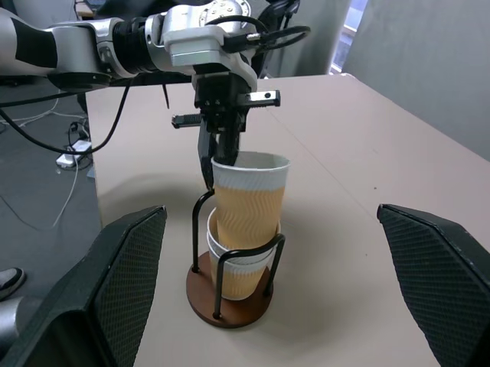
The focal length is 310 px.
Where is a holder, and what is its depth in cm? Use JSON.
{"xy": [228, 313], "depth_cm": 32.5}
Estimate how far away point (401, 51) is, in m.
1.100
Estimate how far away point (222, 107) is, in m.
0.282
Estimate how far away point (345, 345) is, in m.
0.314
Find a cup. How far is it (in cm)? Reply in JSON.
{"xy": [249, 187], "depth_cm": 24.8}
